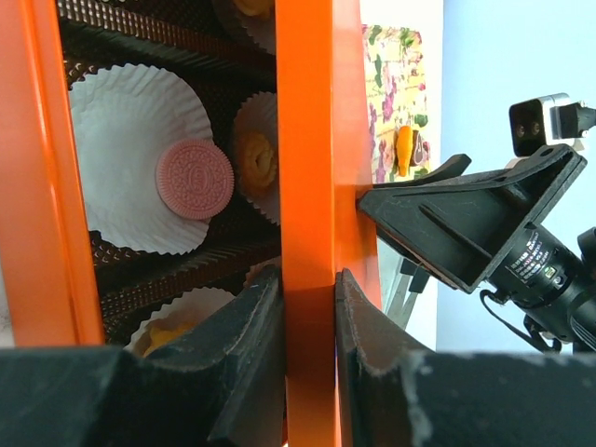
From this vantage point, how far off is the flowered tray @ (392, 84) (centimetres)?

About 47.7 centimetres.

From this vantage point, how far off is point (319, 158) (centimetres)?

About 11.4 centimetres.

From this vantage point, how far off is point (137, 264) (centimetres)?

About 19.7 centimetres.

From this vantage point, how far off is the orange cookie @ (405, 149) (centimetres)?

About 48.7 centimetres.

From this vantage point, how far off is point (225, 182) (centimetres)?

About 23.0 centimetres.

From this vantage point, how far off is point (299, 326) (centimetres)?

About 12.1 centimetres.

